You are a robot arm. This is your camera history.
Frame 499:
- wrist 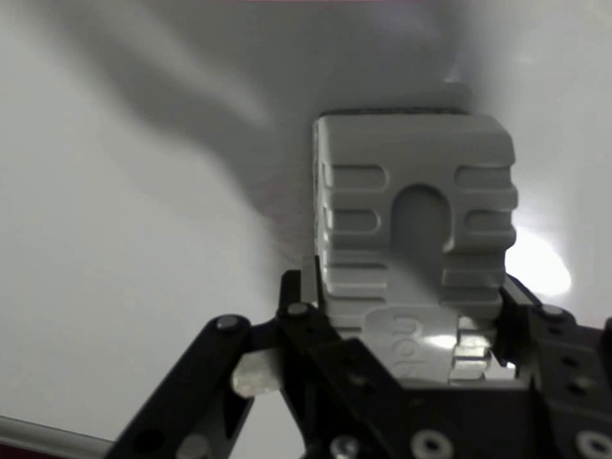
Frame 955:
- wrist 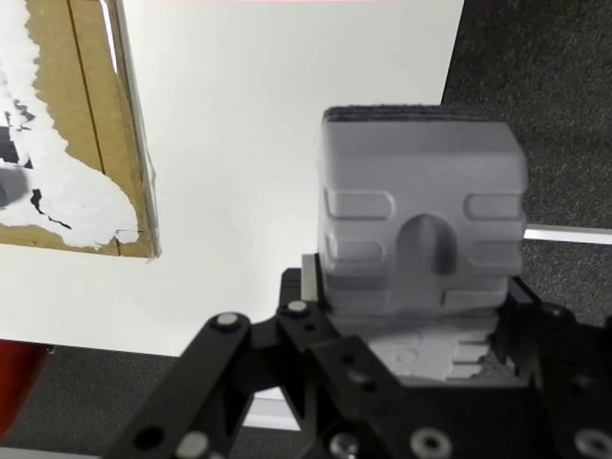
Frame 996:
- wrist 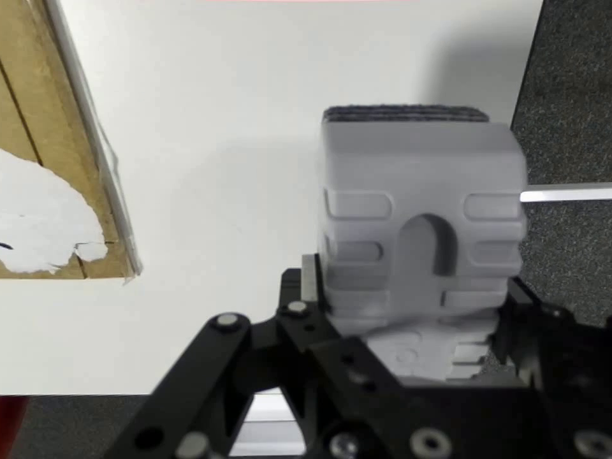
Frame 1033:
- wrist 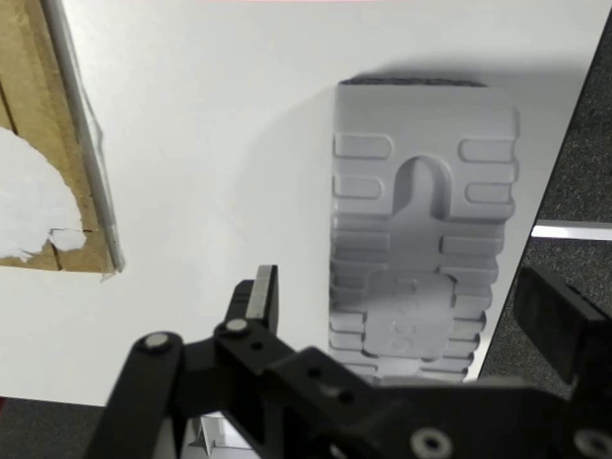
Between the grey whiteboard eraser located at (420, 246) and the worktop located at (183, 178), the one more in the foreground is the grey whiteboard eraser.
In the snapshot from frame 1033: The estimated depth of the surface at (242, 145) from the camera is 188 millimetres.
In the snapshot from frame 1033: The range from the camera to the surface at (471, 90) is 135 millimetres.
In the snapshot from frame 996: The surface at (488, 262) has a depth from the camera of 131 millimetres.
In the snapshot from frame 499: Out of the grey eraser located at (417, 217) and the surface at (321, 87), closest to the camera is the grey eraser located at (417, 217).
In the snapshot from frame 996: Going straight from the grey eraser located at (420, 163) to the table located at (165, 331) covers 225 millimetres.
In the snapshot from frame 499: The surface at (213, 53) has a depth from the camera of 163 millimetres.
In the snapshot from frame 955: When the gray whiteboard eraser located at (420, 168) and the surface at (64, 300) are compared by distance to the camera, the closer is the gray whiteboard eraser located at (420, 168).
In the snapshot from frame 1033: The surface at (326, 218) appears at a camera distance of 203 millimetres.
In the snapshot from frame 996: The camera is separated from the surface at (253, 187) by 227 millimetres.
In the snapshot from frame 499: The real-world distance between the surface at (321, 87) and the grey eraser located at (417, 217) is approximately 64 millimetres.
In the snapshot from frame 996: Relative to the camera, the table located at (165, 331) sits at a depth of 294 millimetres.
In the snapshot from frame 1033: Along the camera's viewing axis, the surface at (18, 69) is 178 millimetres out.
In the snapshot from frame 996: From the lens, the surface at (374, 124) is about 135 millimetres away.
